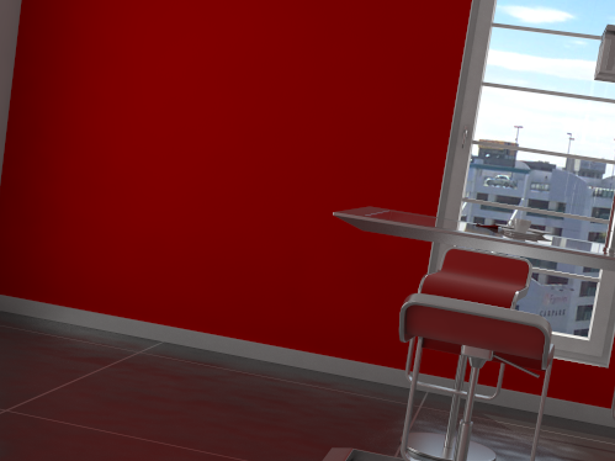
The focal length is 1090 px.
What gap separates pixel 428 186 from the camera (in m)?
5.80

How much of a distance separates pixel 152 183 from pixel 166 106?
1.41ft

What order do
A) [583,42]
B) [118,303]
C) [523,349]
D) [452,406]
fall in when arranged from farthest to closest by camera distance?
[118,303] → [583,42] → [452,406] → [523,349]

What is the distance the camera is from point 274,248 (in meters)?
5.98

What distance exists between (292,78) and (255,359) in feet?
5.07

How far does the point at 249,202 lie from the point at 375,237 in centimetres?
72

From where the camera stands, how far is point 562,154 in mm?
5772

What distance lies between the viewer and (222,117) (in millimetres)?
6010

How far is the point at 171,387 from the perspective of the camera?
5.06 meters

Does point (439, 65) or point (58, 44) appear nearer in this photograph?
point (439, 65)

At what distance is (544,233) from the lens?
3.98 meters

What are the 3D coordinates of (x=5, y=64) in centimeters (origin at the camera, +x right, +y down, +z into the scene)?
(-169, -93, 614)

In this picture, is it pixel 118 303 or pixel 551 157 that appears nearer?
pixel 551 157

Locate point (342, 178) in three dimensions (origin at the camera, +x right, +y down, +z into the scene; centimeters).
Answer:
(18, -28, 589)

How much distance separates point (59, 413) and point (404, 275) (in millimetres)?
2186

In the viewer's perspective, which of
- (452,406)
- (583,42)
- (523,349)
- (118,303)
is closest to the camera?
(523,349)

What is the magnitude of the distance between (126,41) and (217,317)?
161cm

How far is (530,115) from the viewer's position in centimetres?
580

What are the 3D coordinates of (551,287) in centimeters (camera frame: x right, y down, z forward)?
(130, 31, 581)

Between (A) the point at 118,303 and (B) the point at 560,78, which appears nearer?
(B) the point at 560,78

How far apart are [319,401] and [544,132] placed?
1.87 m

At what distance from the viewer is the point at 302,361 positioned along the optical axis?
596 centimetres

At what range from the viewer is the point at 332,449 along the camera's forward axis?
172 inches
